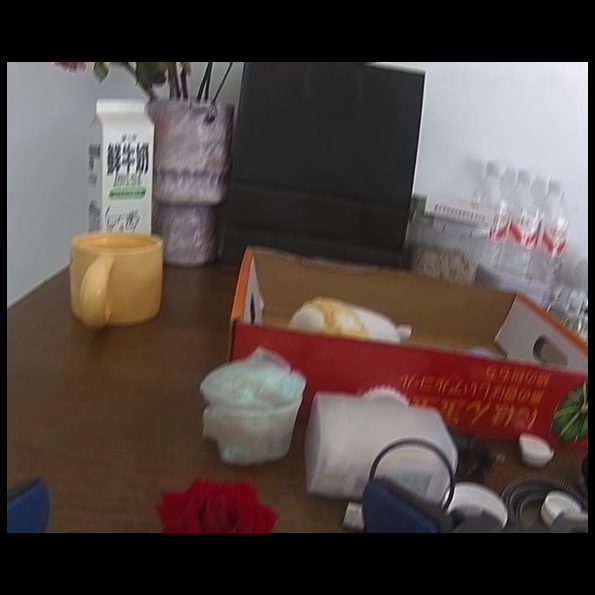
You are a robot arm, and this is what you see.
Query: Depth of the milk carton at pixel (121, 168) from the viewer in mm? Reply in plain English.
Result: Approximately 596mm.
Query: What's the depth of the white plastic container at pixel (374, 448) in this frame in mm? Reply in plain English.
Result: Roughly 257mm.
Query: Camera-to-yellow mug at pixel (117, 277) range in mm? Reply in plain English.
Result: 440mm from the camera.
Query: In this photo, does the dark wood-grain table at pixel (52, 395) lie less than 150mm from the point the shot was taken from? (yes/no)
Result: no
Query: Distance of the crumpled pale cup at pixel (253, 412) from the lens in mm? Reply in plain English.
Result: It's roughly 270mm from the lens.
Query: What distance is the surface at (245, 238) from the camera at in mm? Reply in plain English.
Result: The surface at (245, 238) sits about 692mm away.
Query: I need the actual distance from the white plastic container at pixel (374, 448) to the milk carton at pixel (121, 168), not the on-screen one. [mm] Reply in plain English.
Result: Roughly 499mm.
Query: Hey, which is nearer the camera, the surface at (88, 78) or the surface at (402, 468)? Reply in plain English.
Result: Pretty sure it's the surface at (402, 468).
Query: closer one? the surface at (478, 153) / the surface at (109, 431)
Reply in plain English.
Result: Going with the surface at (109, 431).
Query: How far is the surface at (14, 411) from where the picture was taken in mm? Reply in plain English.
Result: Roughly 293mm.
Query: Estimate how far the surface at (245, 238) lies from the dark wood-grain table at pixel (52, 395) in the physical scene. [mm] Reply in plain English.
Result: About 416mm.
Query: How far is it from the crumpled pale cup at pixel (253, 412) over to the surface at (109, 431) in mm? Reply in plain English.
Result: 102mm
